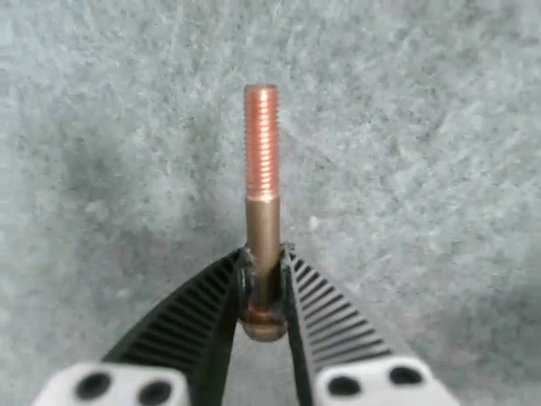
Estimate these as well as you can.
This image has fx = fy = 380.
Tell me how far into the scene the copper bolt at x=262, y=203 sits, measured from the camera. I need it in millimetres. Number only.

111

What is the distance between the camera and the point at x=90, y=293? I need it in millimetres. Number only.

215

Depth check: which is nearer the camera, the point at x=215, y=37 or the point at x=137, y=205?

point at x=215, y=37

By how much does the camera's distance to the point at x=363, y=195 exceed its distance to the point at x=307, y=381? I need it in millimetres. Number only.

82

